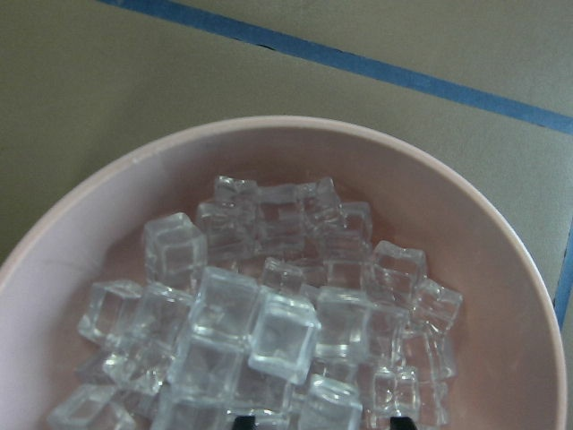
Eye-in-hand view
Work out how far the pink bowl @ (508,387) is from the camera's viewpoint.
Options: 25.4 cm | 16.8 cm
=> 16.8 cm
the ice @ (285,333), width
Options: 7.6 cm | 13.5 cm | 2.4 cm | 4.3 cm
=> 2.4 cm
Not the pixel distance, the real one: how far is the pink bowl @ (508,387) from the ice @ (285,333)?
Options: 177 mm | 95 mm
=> 95 mm
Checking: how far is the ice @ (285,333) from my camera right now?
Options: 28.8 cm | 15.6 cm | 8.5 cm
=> 15.6 cm
